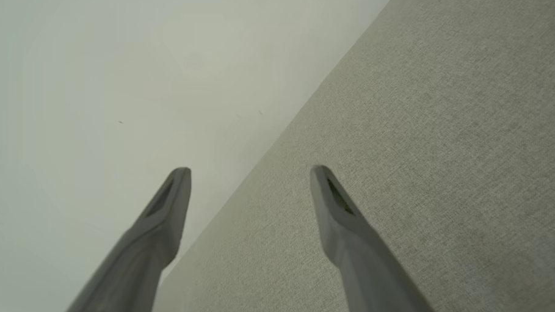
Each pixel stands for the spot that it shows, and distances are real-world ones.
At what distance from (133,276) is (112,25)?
60.8 cm

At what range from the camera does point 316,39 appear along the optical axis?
1.898 ft

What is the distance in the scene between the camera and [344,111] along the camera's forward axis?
0.33 meters

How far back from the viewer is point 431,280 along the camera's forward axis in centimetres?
17.2

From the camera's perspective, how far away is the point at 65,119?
623 millimetres

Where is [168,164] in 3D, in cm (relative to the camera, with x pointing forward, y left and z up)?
(68.9, 25.7, -2.0)

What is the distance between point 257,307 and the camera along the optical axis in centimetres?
28.4

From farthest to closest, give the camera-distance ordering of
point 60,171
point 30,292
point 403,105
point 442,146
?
1. point 30,292
2. point 60,171
3. point 403,105
4. point 442,146

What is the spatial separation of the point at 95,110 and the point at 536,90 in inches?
27.44

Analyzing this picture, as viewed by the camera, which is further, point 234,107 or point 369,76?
point 234,107

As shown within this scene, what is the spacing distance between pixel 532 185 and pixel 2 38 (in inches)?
31.13

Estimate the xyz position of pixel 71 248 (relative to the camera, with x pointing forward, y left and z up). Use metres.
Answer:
(0.812, 0.598, -0.268)

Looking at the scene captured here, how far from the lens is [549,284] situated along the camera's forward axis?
0.13 meters

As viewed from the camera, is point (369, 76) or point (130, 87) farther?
point (130, 87)

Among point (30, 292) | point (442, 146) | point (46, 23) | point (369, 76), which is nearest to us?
point (442, 146)

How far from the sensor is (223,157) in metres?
0.69

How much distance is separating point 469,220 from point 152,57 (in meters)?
0.58

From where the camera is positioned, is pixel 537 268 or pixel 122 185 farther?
pixel 122 185

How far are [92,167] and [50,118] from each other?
137mm

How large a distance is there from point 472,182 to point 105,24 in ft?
2.03

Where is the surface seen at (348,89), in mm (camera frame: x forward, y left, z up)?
(352, -82, 77)

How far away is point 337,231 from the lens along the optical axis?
0.278 feet

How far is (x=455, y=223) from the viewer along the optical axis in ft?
0.58
